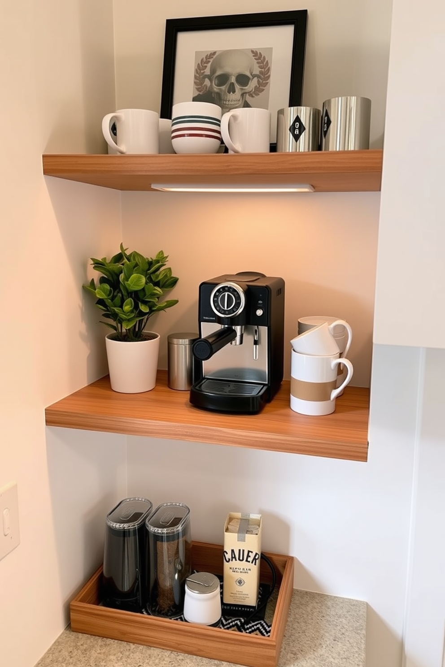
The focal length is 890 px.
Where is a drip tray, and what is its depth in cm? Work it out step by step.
Location: (229, 396)
Edge pixels: (190, 393), (268, 397)
Size in the image = √((268 − 190)² + (397 − 393)²) = 78 px
True size ≈ 12.7 cm
Distance = focal length × true size / size in the image = 890 × 12.7 / 78 = 144.9 cm
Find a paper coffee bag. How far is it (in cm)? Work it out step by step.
Location: (242, 558)
Edge pixels: (240, 604), (243, 513)
Size in the image = √((243 − 240)² + (604 − 513)²) = 91 px
True size ≈ 15.7 cm
Distance = focal length × true size / size in the image = 890 × 15.7 / 91 = 153.5 cm
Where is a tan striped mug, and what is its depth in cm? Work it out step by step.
Location: (316, 382)
Edge pixels: (300, 413), (336, 352)
Size in the image = √((336 − 300)² + (413 − 352)²) = 71 px
True size ≈ 11.4 cm
Distance = focal length × true size / size in the image = 890 × 11.4 / 71 = 142.9 cm
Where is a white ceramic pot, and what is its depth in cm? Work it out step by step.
Location: (133, 363)
Edge pixels: (125, 393), (145, 331)
Size in the image = √((145 − 125)² + (393 − 331)²) = 65 px
True size ≈ 11.1 cm
Distance = focal length × true size / size in the image = 890 × 11.1 / 65 = 152.0 cm
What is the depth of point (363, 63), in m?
1.488
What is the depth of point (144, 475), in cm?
171.2
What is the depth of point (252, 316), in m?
1.457
